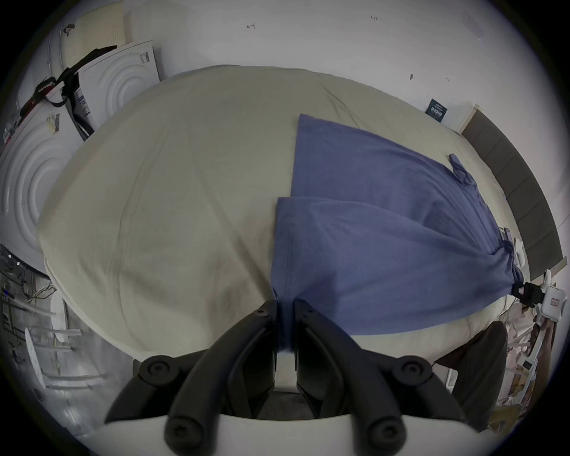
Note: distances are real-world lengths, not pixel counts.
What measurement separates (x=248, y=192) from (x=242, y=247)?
67 mm

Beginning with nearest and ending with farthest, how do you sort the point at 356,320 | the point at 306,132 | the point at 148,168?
the point at 356,320, the point at 148,168, the point at 306,132

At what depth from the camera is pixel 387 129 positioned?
0.326 meters

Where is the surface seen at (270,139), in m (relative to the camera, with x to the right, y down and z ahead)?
(-0.024, -0.142, 0.243)

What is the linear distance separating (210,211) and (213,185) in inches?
1.54

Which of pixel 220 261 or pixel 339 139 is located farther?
pixel 339 139

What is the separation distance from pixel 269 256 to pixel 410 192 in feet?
0.806

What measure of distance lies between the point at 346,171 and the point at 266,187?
12.2cm

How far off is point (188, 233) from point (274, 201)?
101 millimetres

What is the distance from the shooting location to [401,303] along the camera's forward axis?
0.463 feet

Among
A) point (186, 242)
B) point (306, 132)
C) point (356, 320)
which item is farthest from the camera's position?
point (306, 132)

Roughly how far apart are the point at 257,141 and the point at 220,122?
10.2 cm

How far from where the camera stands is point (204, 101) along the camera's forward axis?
1.031 feet

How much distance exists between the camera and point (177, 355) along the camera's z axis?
0.336 ft

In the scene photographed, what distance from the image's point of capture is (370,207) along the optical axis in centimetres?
19.3

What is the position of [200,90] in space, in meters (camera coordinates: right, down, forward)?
(-0.258, -0.422, 0.359)

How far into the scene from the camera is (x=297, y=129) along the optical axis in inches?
10.45

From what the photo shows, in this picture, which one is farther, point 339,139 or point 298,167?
point 339,139

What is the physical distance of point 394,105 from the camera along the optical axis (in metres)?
0.492

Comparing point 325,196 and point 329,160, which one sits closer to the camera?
point 325,196

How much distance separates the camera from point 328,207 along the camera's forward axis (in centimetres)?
18.8

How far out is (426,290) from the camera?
15.0cm

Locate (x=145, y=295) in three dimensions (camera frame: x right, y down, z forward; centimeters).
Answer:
(-14.0, 6.7, 12.2)
